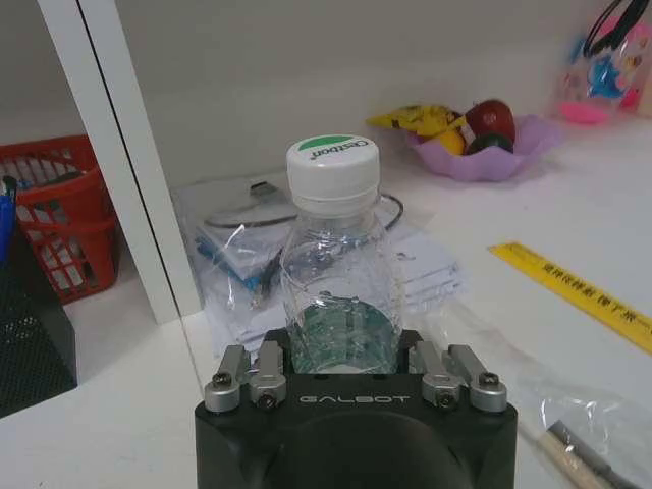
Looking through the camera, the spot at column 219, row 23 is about 46.6 centimetres away.
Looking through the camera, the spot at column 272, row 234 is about 37.2 centimetres away.
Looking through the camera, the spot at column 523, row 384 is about 24.7 centimetres away.
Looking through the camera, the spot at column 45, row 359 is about 25.9 centimetres away.
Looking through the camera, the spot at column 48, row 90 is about 42.3 centimetres away.
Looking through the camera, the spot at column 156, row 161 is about 27.7 centimetres away.
